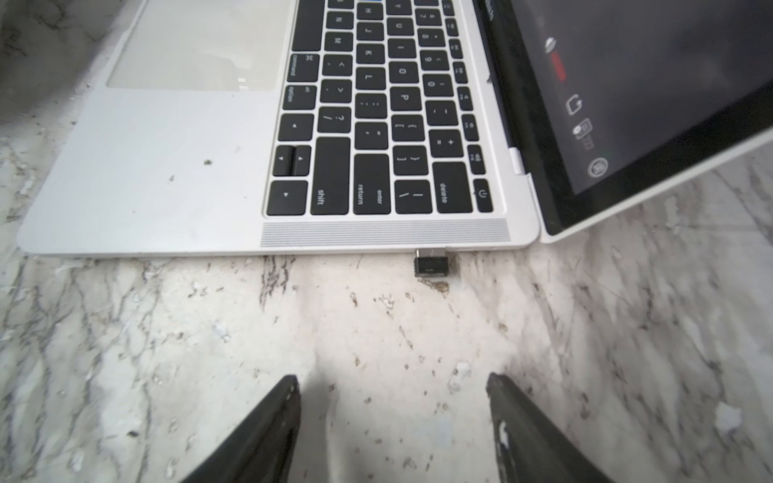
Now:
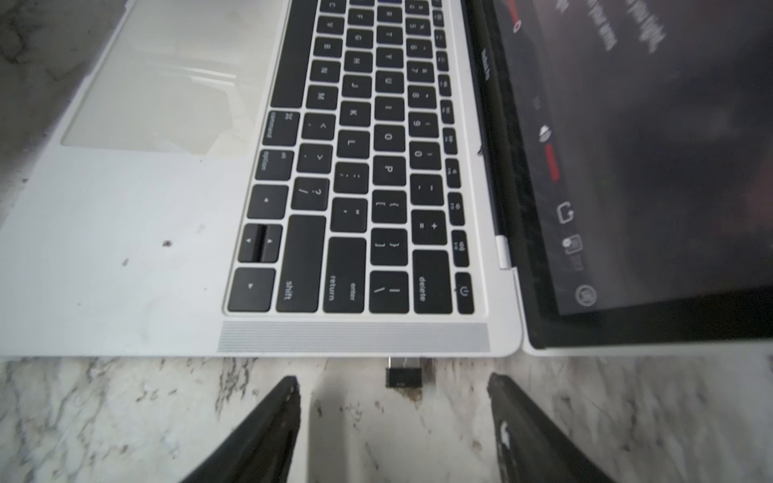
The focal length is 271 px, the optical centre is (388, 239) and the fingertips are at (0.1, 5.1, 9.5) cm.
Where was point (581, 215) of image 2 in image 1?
[589, 103]
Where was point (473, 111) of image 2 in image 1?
[480, 48]
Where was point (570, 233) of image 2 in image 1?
[579, 120]
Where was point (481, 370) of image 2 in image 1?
[502, 266]
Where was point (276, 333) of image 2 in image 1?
[312, 231]
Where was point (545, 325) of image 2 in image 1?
[561, 209]
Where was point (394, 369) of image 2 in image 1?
[423, 258]
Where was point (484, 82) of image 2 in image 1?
[489, 22]
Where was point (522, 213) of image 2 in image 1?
[532, 120]
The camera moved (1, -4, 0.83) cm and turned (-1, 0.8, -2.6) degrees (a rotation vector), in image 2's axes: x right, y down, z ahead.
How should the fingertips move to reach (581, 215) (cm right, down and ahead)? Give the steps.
In image 1: (589, 103)
Lens distortion: small
With the camera's turn undone = (589, 103) rotated by (1, -0.8, 2.6) degrees = (591, 108)
Shift in y = 108 - 215 = -107 px
Pixels from centre = 108 - 239 = -131 px
Depth = (focal length * move down - pixels from centre * move ahead) / shift = (271 * (-4) - (-131) * 0.83) / (-107) = (-1084 - (-108.73)) / (-107) = -975.27 / (-107) = 9.1 cm
Right of the camera = (x - centre x) * depth / focal length = (581 - 388) * 9.1 / 271 = 6.5 cm
Down from the camera = (y - centre y) * depth / focal length = (215 - 239) * 9.1 / 271 = -0.8 cm
From the fingertips = (right, down, depth) - fingertips = (6.5, -0.8, 9.1) - (0.1, 5.1, 9.5) = (6.4, -5.9, -0.4) cm
Between the fingers? no
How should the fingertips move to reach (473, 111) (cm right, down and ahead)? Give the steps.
In image 1: (480, 48)
Lens distortion: small, but non-square pixels can throw off triangulation
Depth: about 15.2 cm
Right of the camera: about 4.8 cm
Down from the camera: about -6.7 cm
From the fingertips = (right, down, depth) - fingertips = (4.8, -6.7, 15.2) - (0.1, 5.1, 9.5) = (4.7, -11.8, 5.7) cm
Between the fingers? no
